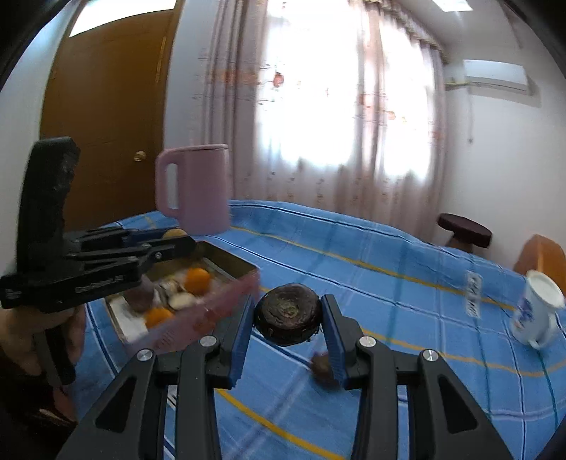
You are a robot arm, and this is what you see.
Query: i need the depth for pixel (400,210)
Use m.
Result: 1.794
Query: Depth comparison between the blue cloth at (407,283) and the tin at (226,304): which is farther?
Result: blue cloth
Query: Along the viewing direction, how far away is pixel (370,286)? Use m.
Result: 0.328
